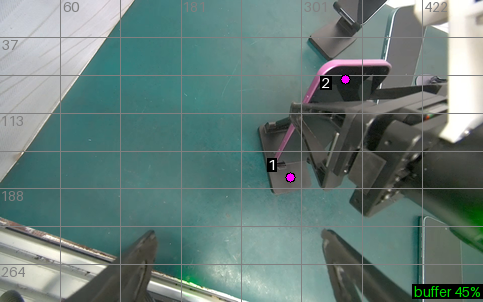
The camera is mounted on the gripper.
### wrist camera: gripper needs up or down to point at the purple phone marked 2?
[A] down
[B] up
B

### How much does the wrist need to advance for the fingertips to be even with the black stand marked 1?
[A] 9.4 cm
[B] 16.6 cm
B

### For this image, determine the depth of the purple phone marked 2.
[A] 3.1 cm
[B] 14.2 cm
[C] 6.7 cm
B

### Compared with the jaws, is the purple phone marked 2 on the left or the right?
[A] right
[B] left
A

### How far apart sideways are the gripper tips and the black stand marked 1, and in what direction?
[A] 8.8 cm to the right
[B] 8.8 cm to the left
A

